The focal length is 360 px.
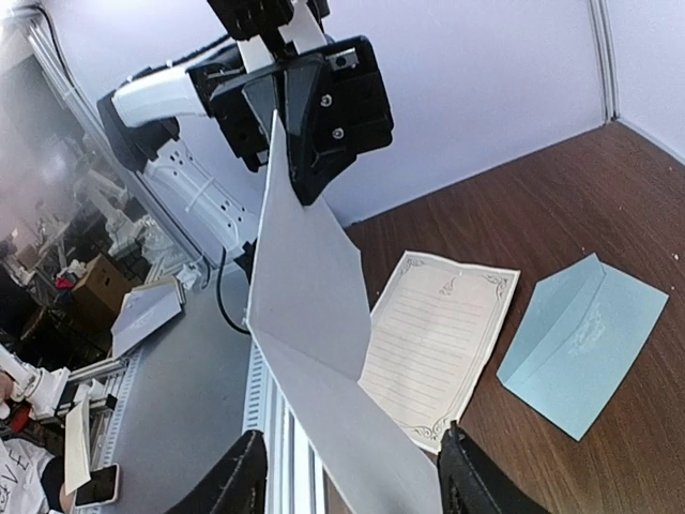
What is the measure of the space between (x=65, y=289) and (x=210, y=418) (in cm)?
285.6

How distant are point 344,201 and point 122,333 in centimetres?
63.0

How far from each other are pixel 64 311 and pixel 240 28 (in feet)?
10.826

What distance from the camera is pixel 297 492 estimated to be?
37.1 centimetres

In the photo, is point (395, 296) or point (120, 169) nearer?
point (395, 296)

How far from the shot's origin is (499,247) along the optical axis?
51.5 centimetres

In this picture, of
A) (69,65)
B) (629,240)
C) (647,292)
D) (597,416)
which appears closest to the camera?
(597,416)

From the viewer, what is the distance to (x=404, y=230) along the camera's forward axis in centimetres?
64.0

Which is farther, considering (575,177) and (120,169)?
(120,169)

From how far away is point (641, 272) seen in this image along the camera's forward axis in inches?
14.49

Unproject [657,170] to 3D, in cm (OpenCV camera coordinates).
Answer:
(53.7, -14.5, 45.8)

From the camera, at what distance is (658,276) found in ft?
1.147

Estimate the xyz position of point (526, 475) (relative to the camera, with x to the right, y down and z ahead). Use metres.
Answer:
(0.177, 0.220, 0.285)

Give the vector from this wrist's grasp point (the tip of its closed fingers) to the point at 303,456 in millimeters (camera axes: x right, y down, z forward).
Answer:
(-57, 198, 313)

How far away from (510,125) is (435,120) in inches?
6.55

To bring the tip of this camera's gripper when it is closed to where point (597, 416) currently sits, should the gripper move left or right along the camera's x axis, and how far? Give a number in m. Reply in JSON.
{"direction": "right", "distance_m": 0.257}

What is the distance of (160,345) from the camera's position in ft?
2.325

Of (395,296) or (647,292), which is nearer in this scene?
(647,292)

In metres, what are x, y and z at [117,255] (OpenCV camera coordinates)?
(-0.907, 0.003, 1.234)

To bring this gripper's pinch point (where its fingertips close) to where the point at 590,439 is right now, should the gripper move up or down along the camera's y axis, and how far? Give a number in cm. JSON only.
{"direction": "down", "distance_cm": 13.2}

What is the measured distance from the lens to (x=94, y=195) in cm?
113.6

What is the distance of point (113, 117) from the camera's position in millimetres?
376

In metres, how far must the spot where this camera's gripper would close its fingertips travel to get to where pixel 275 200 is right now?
0.089

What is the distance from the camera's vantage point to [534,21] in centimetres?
52.9

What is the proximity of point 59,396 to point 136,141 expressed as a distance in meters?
0.756

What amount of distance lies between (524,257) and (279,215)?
445mm

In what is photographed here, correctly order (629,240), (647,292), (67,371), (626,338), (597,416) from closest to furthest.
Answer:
(597,416), (626,338), (647,292), (629,240), (67,371)
